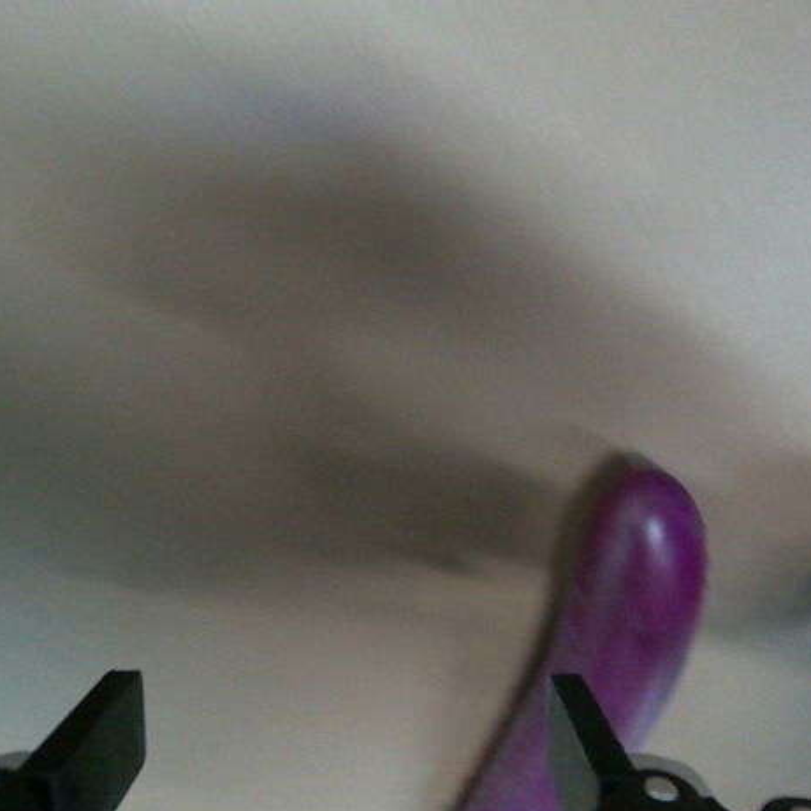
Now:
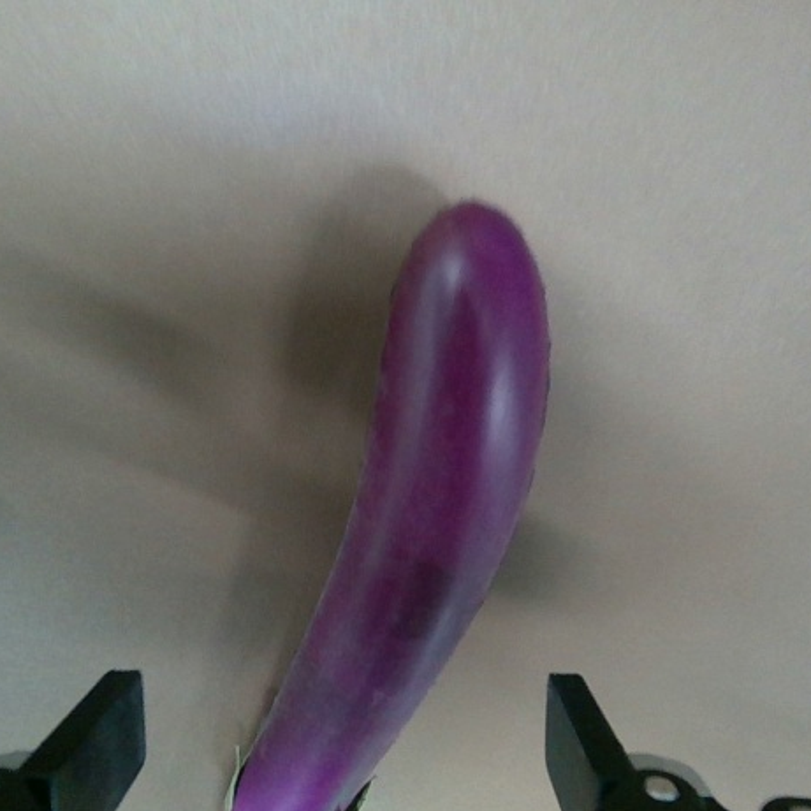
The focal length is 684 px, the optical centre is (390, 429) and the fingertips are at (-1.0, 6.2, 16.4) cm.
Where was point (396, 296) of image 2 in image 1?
[594, 517]
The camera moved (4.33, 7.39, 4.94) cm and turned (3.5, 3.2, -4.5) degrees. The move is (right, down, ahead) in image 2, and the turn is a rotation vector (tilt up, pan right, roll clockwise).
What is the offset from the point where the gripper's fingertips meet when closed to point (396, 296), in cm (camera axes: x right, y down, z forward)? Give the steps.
Same point in image 1: (594, 517)
Lens distortion: small
Corrected for the turn = (594, 517) rotated by (-3.5, -3.2, 4.5) degrees = (546, 572)
Shift in y = 572 − 296 = 276 px
Pixels from centre = 572 − 429 = 143 px
Depth = (focal length × move down − pixels from centre × move ahead) / shift = (684 × 7.39 − 143 × 4.94) / 276 = (5054.76 − 706.42) / 276 = 4348.34 / 276 = 15.8 cm
Right of the camera = (x − centre x) × depth / focal length = (396 − 390) × 15.8 / 684 = 0.1 cm
Down from the camera = (y − centre y) × depth / focal length = (296 − 429) × 15.8 / 684 = -3.1 cm
From the fingertips = (right, down, depth) − fingertips = (0.1, -3.1, 15.8) − (-1.0, 6.2, 16.4) = (1.1, -9.3, -0.6) cm
Between the fingers? no
